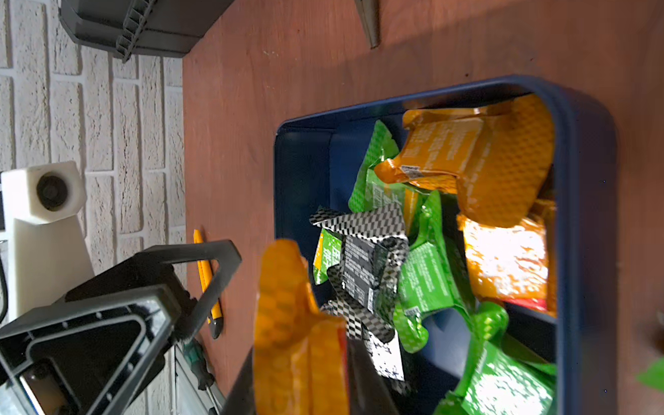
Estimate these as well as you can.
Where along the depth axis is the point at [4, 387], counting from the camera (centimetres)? 16.2 cm
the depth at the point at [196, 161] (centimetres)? 56.5 cm
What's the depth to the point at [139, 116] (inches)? 25.2 in
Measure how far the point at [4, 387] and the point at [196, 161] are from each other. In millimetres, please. 438 mm
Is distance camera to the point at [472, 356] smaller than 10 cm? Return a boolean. false
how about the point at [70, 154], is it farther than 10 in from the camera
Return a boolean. true
